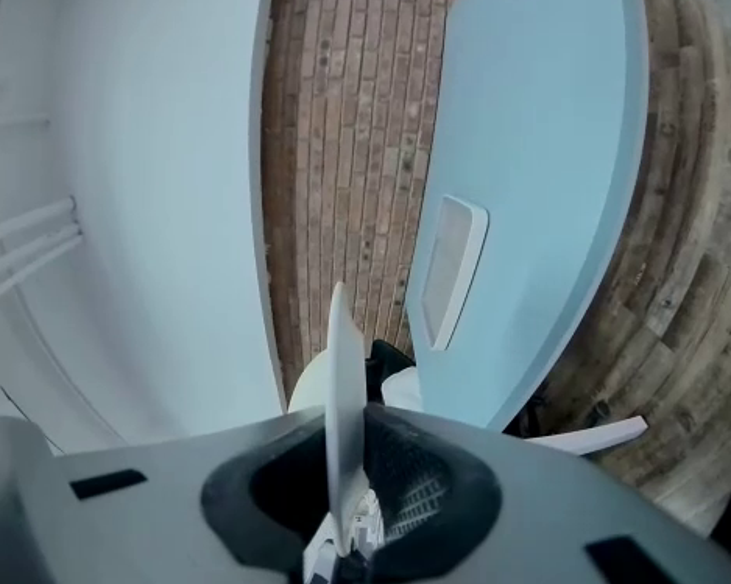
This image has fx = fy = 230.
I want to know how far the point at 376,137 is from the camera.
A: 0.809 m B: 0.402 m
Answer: A: 0.809 m
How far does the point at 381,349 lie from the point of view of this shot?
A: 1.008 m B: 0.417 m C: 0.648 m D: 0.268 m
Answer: A: 1.008 m
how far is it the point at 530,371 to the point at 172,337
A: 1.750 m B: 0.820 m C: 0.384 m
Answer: A: 1.750 m
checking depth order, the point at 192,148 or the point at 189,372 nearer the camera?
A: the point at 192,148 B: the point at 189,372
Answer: A: the point at 192,148
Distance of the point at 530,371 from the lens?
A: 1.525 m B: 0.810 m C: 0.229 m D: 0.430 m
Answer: C: 0.229 m
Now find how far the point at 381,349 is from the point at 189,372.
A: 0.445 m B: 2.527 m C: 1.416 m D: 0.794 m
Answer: C: 1.416 m
